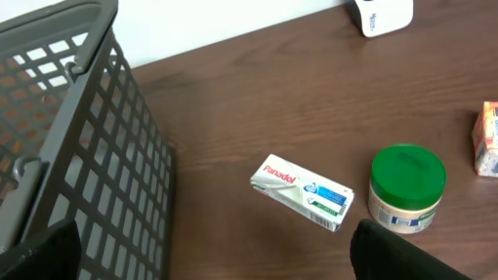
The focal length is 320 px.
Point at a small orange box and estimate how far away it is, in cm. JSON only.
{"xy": [494, 137], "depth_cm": 34.0}
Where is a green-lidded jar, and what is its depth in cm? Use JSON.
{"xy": [407, 178], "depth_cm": 30.6}
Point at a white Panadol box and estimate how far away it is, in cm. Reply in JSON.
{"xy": [306, 191], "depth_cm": 38.8}
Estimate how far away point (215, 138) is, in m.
0.533
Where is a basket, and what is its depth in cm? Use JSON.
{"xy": [32, 135], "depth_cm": 48.8}
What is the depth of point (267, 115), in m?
0.532
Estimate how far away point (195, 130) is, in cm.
55.9
